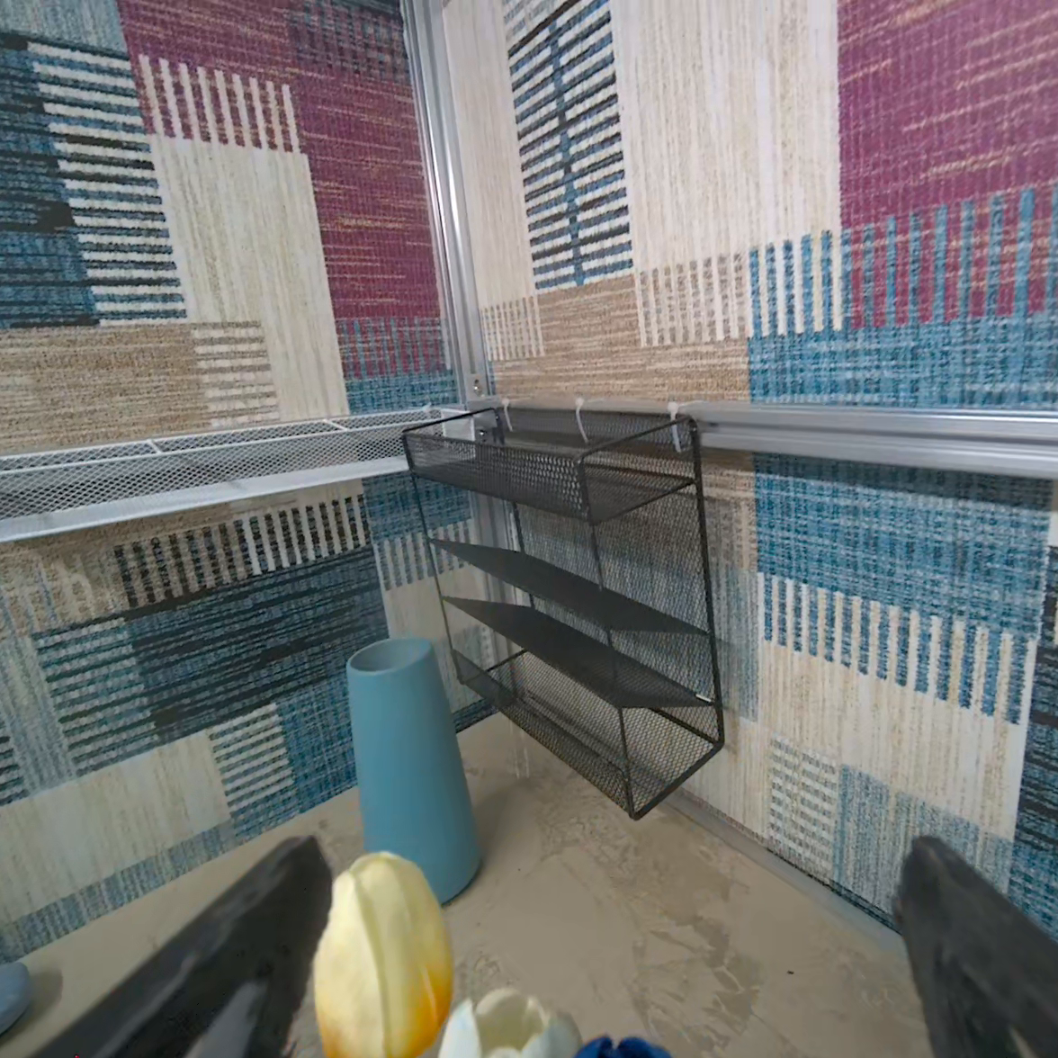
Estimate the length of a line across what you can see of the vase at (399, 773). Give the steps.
Real size ≈ 8.7 cm
Endpoints: (357, 781), (461, 762)
Apparent size = sqrt((461 - 357)^2 + (781 - 762)^2) = 106 px
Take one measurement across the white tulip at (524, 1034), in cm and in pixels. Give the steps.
Real size ≈ 3.0 cm
Endpoints: (443, 1034), (578, 1034)
Apparent size = 578 - 443 = 135 px
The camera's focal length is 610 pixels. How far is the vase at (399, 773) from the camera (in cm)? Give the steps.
Distance from the camera = focal length * real size / apparent size = 610 * 8.7 / 106 = 50.1 cm
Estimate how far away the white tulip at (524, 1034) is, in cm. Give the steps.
Distance from the camera = focal length * real size / apparent size = 610 * 3.0 / 135 = 13.6 cm
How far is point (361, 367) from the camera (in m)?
0.723
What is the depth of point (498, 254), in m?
0.707
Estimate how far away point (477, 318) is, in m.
0.772
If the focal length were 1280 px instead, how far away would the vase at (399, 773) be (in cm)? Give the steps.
Distance from the camera = focal length * real size / apparent size = 1280 * 8.7 / 106 = 105.1 cm
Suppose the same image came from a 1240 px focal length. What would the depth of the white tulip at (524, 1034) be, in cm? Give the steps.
Distance from the camera = focal length * real size / apparent size = 1240 * 3.0 / 135 = 27.6 cm
